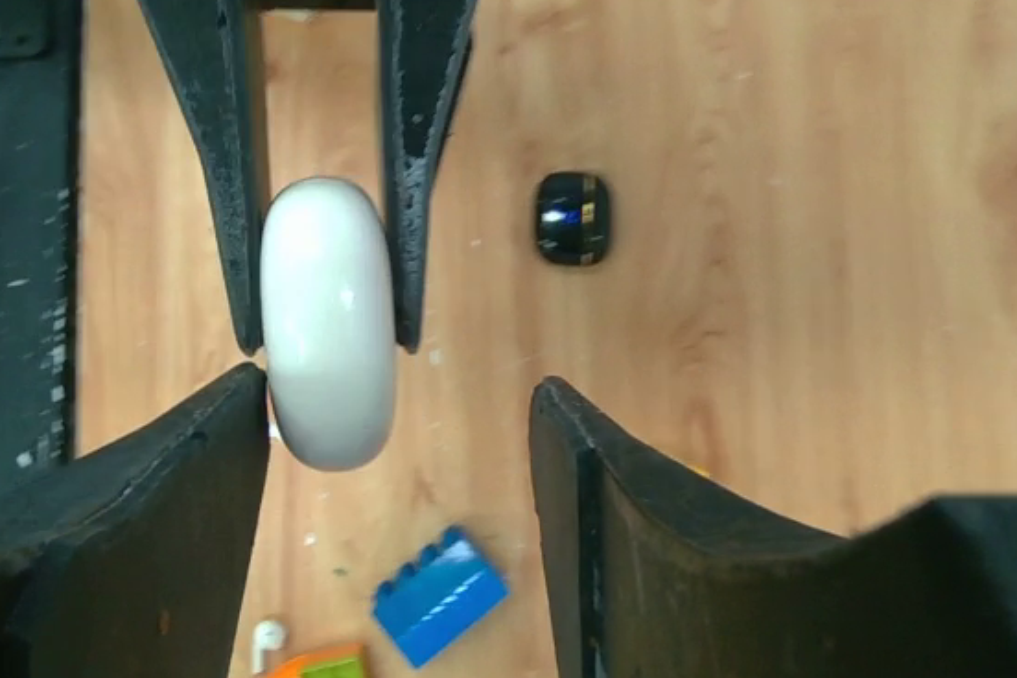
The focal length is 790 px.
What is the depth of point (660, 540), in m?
0.070
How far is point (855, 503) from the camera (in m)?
0.435
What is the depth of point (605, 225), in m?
0.437
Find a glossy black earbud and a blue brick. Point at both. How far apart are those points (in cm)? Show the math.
Glossy black earbud: at (575, 196), depth ≈ 43.7 cm
Blue brick: at (444, 590), depth ≈ 41.3 cm
Difference across the image ≈ 22.1 cm
Depth difference = 43.7 − 41.3 = 2.4 cm
Total distance = √(difference across the image² + depth difference²) = √(22.1² + 2.4²) = 22.2 cm
